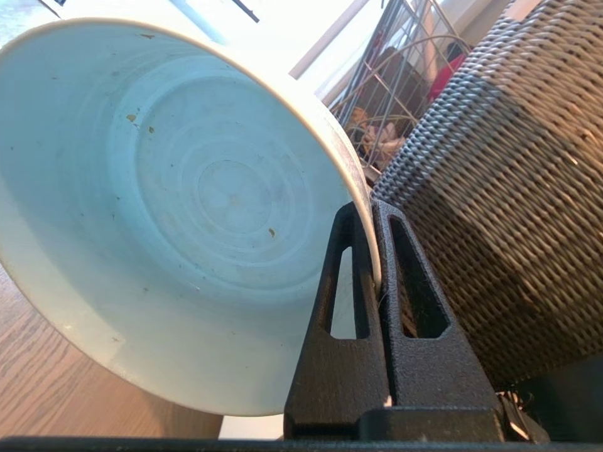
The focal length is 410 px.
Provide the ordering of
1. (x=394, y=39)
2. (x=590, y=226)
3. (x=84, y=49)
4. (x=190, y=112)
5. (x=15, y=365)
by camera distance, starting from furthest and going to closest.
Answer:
1. (x=394, y=39)
2. (x=15, y=365)
3. (x=590, y=226)
4. (x=190, y=112)
5. (x=84, y=49)

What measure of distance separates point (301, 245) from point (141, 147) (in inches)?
2.78

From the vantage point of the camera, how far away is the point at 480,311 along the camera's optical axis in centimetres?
41.9

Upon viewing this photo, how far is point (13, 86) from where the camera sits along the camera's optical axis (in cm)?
11.3

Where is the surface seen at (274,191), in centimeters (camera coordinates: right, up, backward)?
(-1.0, 1.3, -15.6)

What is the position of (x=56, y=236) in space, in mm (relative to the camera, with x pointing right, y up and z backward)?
(-89, -4, -155)

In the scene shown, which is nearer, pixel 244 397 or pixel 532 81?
pixel 244 397

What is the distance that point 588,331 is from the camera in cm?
39.8

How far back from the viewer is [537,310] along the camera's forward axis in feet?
1.299

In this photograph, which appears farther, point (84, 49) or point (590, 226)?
point (590, 226)

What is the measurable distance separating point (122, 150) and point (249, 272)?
0.224 feet

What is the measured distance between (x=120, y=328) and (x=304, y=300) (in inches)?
2.86

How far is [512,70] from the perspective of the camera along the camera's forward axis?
0.411 metres

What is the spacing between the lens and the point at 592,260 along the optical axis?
0.366 metres

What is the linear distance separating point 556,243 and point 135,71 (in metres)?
0.396

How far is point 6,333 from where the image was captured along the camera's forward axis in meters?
0.550

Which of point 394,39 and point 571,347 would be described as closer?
point 571,347

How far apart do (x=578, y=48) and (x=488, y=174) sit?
0.480 ft

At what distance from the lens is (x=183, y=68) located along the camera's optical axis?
0.438ft

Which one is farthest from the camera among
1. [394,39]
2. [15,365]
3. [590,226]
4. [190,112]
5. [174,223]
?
[394,39]

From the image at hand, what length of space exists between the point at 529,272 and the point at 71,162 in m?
0.401

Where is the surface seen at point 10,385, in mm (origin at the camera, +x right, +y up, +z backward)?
(-343, -189, -509)

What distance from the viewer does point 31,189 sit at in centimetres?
14.3
